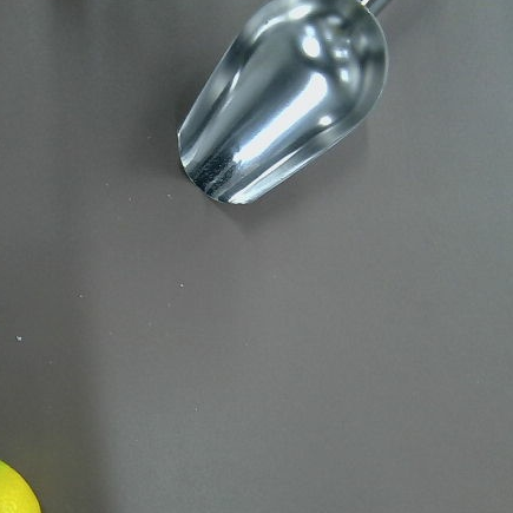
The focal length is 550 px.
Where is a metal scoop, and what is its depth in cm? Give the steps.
Location: (287, 97)
Edge pixels: (229, 46), (348, 133)
Span in the image = √((348 − 229)² + (133 − 46)²) = 147 px
Actual span ≈ 9.6 cm
Distance from the camera = focal length × actual span ÷ span in the image = 550 × 9.6 ÷ 147 = 35.9 cm
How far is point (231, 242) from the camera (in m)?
0.382
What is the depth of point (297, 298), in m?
0.383
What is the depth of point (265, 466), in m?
0.381
